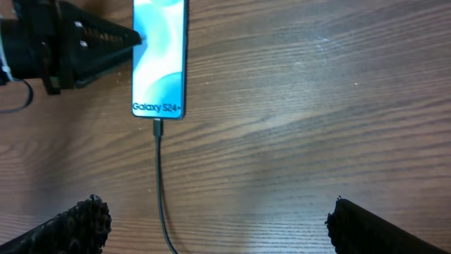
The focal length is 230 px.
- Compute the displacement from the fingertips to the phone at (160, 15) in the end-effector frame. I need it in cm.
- Shift 7.8 centimetres left, 7.9 centimetres up and 23.3 centimetres forward.
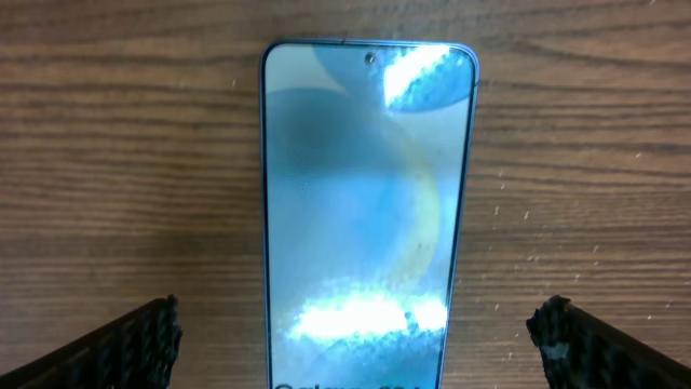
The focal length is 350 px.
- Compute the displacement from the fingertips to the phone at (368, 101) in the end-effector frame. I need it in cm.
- Shift 0.9 centimetres right, 4.7 centimetres up and 5.8 centimetres forward.
